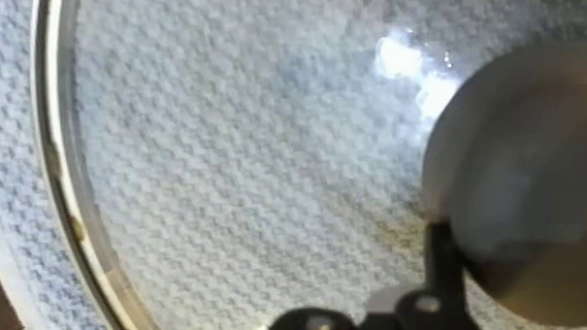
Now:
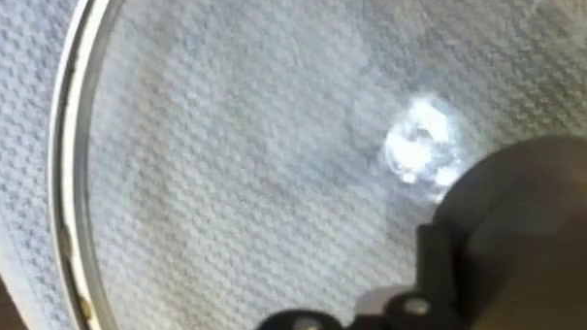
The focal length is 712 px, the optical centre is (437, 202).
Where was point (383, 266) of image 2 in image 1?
hidden
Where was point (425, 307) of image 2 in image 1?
on the gripper
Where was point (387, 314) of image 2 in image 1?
on the gripper
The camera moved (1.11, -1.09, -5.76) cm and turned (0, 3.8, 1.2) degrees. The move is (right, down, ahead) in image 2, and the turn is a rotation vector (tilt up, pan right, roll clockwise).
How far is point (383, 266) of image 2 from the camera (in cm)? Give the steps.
Same point in image 1: hidden, so can't triangulate
Depth ~ 25.9 cm
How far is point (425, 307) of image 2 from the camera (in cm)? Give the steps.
Same point in image 1: it moves with the camera, so can't triangulate
Depth ~ 12.5 cm
